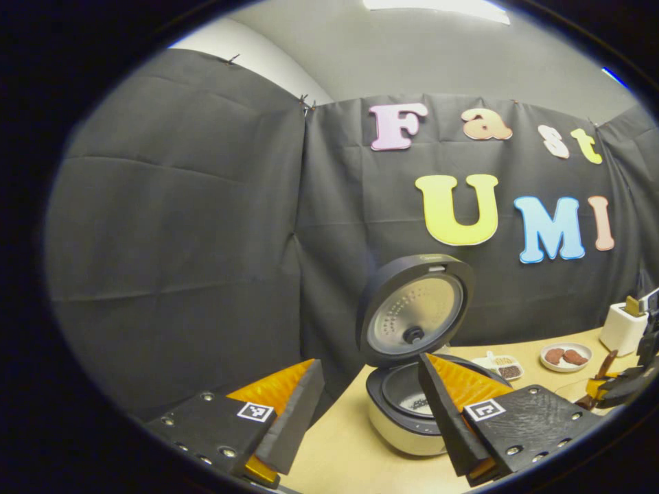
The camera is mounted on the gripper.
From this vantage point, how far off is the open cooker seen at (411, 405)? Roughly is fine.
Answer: 31 centimetres
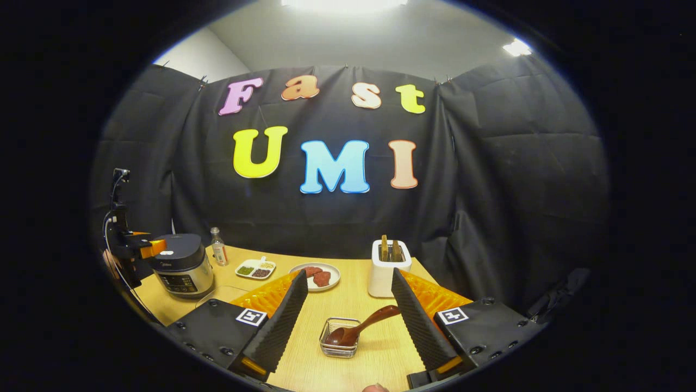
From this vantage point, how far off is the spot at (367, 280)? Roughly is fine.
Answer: 60 centimetres
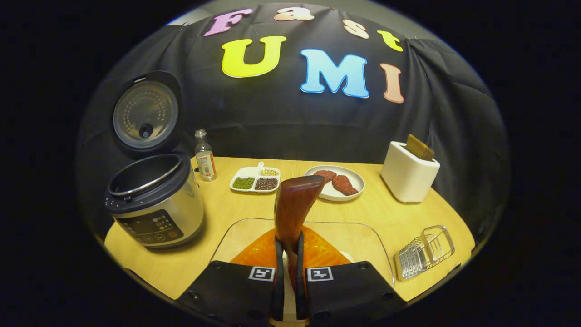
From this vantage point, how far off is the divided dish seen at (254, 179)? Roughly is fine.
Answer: 49 centimetres
